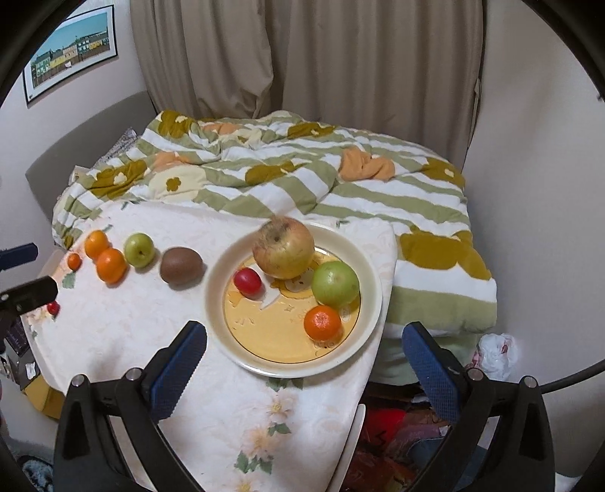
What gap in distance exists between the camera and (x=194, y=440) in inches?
6.50

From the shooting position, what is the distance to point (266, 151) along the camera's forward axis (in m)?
0.904

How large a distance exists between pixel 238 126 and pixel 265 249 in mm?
1071

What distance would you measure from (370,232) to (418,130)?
3.845 feet

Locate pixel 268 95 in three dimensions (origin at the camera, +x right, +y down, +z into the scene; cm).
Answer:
(-20.1, -94.6, 109.5)

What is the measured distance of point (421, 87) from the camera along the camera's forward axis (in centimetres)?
86.3

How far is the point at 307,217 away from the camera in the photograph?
63.7 centimetres

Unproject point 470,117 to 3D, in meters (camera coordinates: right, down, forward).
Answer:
(0.838, -0.707, 0.775)

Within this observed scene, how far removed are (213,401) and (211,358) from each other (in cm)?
5.0

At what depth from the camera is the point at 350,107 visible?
43.55 inches

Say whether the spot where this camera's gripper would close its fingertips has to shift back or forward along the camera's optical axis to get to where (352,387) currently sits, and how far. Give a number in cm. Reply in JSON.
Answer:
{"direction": "forward", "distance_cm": 6.8}

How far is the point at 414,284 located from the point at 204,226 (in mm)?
401

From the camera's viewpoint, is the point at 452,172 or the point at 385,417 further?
the point at 452,172

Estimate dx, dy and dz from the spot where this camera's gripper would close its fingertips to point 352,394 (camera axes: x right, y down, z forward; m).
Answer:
(0.046, 0.093, 0.062)

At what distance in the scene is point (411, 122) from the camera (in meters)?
1.049

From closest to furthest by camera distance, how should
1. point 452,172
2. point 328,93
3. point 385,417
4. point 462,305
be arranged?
point 462,305 → point 385,417 → point 452,172 → point 328,93

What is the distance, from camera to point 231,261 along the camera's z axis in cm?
28.9

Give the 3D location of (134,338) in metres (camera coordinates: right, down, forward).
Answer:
(-0.224, 0.106, 0.235)

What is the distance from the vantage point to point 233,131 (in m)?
0.998

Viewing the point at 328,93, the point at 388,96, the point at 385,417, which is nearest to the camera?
the point at 385,417

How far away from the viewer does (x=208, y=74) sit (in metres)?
0.995

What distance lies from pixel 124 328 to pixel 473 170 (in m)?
1.337

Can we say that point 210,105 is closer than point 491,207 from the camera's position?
No

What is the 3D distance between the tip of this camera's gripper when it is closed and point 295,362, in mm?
113

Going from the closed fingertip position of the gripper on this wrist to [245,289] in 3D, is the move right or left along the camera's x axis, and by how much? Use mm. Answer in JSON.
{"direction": "left", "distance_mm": 67}

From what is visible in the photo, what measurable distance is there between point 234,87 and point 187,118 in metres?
0.377

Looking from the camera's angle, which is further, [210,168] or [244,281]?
[210,168]
